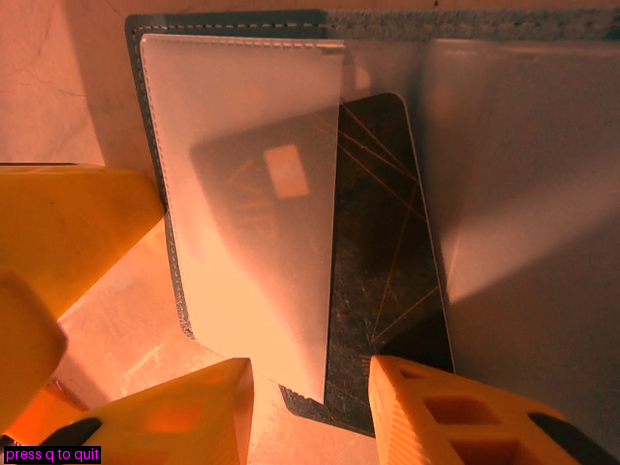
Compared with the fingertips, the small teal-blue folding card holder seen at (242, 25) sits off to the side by 0.6 inches left.
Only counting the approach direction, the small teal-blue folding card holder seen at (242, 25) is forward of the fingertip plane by 0.9 inches.
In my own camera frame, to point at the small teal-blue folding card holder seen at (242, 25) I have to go up.
